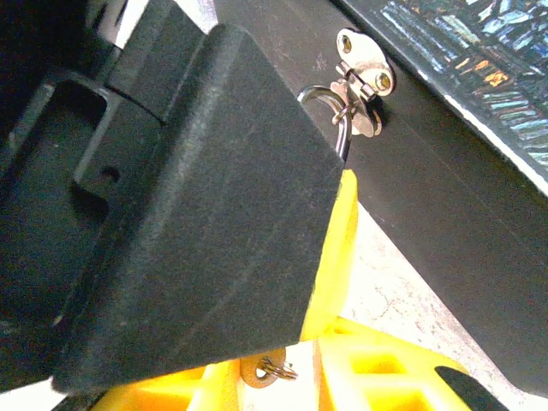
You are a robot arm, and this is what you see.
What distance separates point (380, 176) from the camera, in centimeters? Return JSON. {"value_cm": 12.9}
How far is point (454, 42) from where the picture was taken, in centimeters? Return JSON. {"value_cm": 8.6}
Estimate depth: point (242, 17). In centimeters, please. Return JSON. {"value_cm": 16.1}
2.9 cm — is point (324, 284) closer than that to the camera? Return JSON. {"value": false}
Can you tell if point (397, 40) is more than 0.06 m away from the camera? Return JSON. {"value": true}
